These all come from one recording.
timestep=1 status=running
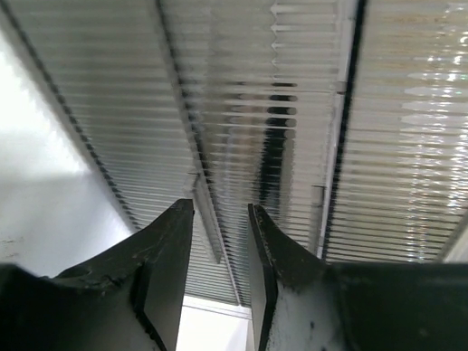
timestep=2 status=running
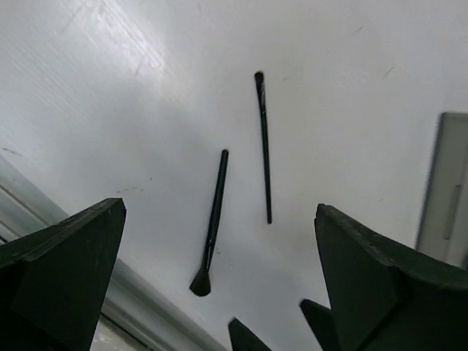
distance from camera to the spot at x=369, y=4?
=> Roughly 15.7 in
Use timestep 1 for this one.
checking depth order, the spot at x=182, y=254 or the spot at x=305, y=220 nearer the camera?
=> The spot at x=182, y=254
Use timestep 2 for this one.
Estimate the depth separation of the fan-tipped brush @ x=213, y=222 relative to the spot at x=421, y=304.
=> Roughly 13.3 in
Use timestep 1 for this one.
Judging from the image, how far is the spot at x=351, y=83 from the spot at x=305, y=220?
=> Roughly 2.8 in
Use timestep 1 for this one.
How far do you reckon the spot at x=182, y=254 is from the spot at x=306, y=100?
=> Roughly 2.6 in
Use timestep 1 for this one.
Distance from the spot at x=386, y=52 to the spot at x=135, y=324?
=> Roughly 3.3 in
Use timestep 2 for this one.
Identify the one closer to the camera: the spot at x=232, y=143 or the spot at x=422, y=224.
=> The spot at x=232, y=143
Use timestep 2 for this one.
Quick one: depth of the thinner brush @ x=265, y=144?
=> Roughly 15.9 in
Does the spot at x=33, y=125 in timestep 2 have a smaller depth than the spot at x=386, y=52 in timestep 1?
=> No
